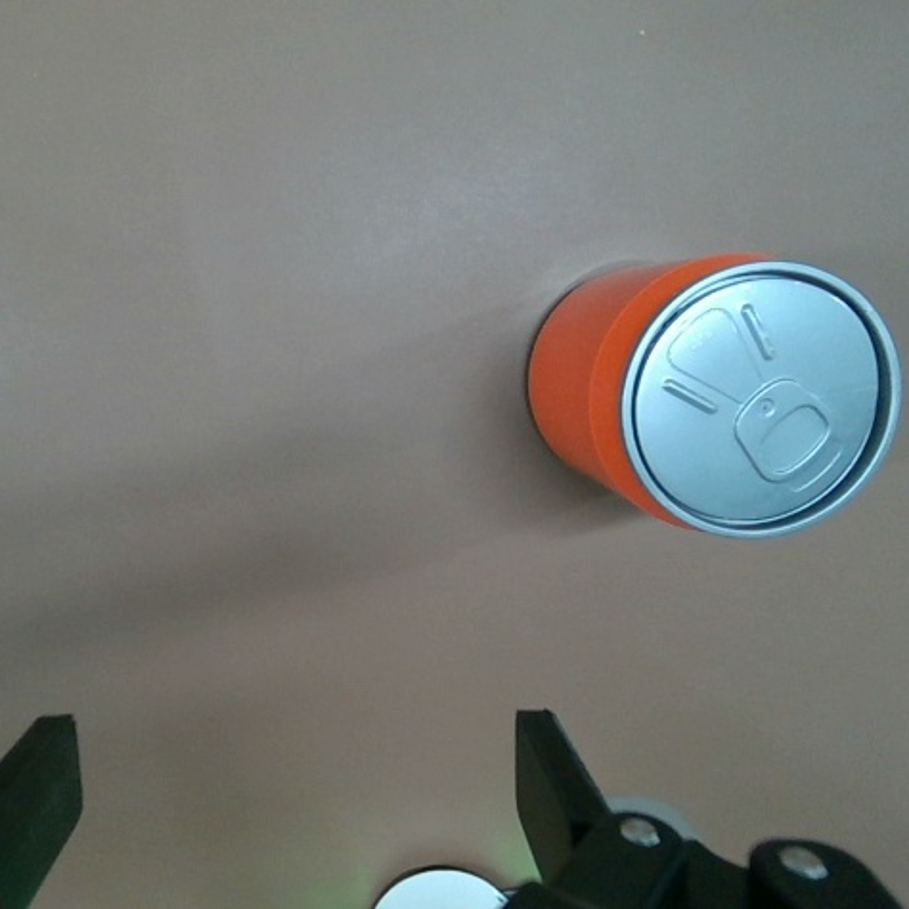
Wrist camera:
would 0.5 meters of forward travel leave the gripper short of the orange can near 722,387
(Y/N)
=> N
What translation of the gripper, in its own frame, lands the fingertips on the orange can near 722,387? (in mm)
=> right 237 millimeters, then up 66 millimeters, then forward 283 millimeters
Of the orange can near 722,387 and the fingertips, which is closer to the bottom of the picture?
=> the fingertips
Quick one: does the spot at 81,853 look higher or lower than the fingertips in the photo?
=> lower
